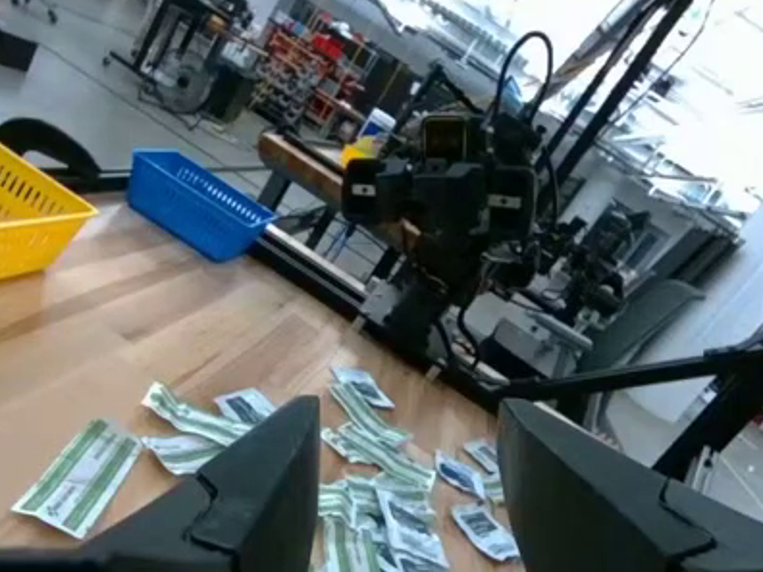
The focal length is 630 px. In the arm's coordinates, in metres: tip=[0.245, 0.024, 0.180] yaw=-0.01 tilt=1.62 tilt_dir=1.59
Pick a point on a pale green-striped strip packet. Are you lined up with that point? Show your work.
Pale green-striped strip packet: pixel (72, 492)
Spot straight below the gripper: below the picture
Gap right in the picture ≈ -0.063 m
Gap up in the picture ≈ 0.170 m
Picture right, in the arm's axes = (cos(yaw), sin(yaw)) = (cos(-0.01), sin(-0.01)) = (1.000, -0.010)
Picture up, in the arm's axes = (-sin(yaw), cos(yaw)) = (0.010, 1.000)
Move = gap right × picture right + gap up × picture up = -0.063 × (1.000, -0.010) + 0.170 × (0.010, 1.000) = (-0.061, 0.171) m
New position = tip + move = (0.245, 0.024) + (-0.061, 0.171) = (0.184, 0.195) m
Distance to move = √((-0.061)² + 0.171²) = 0.182 m
Lined up (within 0.02 m)? 0.182 ≥ 0.02, so no
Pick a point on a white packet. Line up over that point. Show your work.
White packet: pixel (488, 532)
Spot straight below the gripper: below the picture
Gap right in the picture ≈ 0.218 m
Gap up in the picture ≈ 0.329 m
Picture right, in the arm's axes = (cos(yaw), sin(yaw)) = (cos(-0.01), sin(-0.01)) = (1.000, -0.010)
Picture up, in the arm's axes = (-sin(yaw), cos(yaw)) = (0.010, 1.000)
Move = gap right × picture right + gap up × picture up = 0.218 × (1.000, -0.010) + 0.329 × (0.010, 1.000) = (0.221, 0.327) m
New position = tip + move = (0.245, 0.024) + (0.221, 0.327) = (0.466, 0.351) m
Distance to move = √(0.221² + 0.327²) = 0.395 m
Lined up already (within 0.02 m)? 0.395 ≥ 0.02, so no
